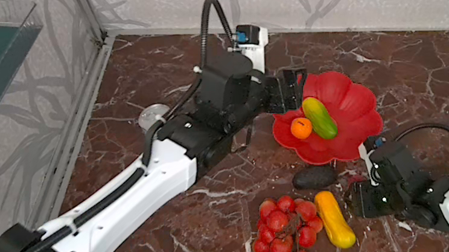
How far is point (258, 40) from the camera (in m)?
0.709
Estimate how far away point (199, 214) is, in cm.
90.9
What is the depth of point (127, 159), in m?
0.993
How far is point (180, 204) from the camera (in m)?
0.924
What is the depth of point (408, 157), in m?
0.724
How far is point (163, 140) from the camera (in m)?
0.566
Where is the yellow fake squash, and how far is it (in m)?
(341, 233), 0.845 m
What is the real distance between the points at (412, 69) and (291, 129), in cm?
38.3
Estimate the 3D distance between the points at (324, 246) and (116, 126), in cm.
55.6
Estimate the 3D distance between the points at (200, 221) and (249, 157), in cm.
17.3
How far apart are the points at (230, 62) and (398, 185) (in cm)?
33.7
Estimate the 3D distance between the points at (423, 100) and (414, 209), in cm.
46.2
